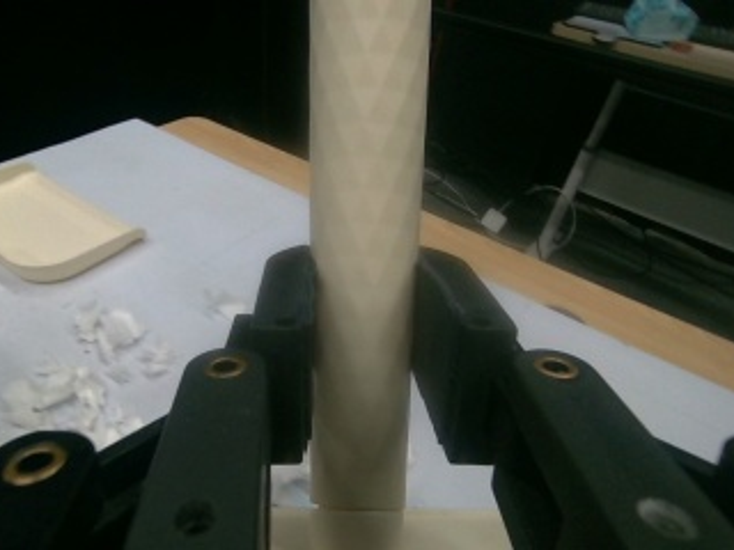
Does the dustpan located at (19,230) appear closer to the camera than the point at (723,147) in this picture? yep
Which lies at a shorter distance from the camera: the cream shaft located at (365,230) or the scraps located at (86,395)? cream shaft
Say which is more distant from the camera: the point at (377,175) or the point at (503,163). point at (503,163)
